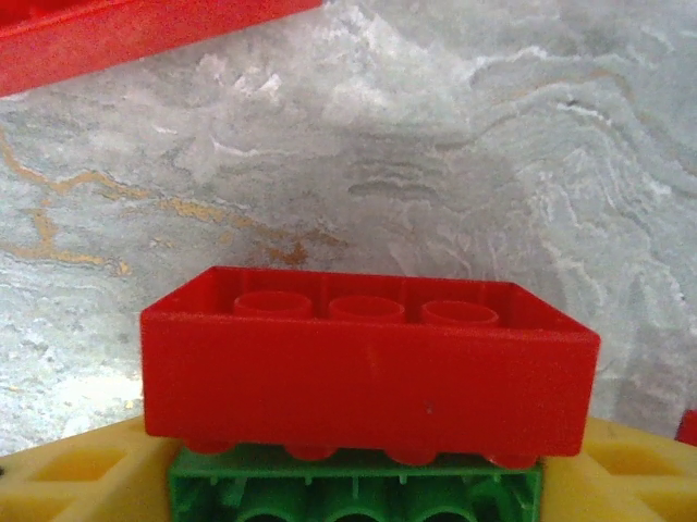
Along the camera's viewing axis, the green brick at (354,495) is 64 millimetres out.
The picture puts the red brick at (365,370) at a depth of 58 millimetres.
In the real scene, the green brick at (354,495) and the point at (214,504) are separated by 27 millimetres, point to point.
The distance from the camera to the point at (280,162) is 84 millimetres.
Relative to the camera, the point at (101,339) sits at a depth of 90 millimetres.
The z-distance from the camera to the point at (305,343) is 57 millimetres.
